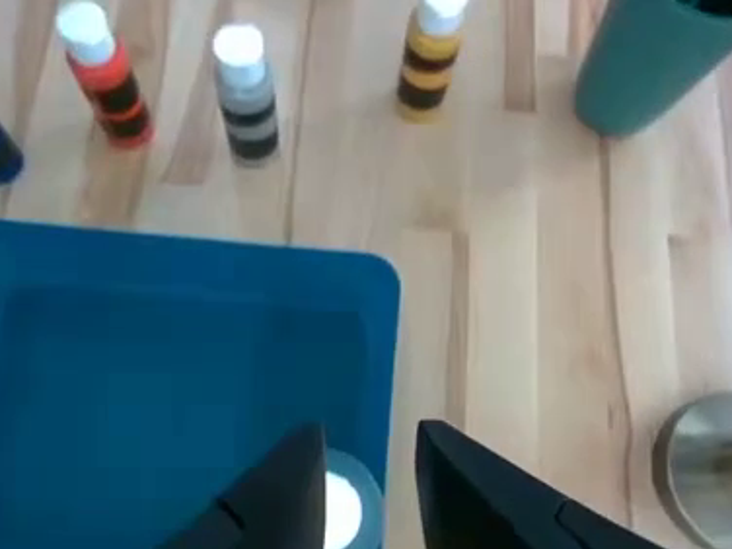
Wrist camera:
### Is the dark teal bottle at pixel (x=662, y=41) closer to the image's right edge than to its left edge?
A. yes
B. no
A

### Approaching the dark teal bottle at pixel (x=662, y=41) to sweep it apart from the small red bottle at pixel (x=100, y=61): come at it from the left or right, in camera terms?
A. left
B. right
A

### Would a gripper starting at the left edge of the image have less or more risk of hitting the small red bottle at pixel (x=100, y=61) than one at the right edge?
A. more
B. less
A

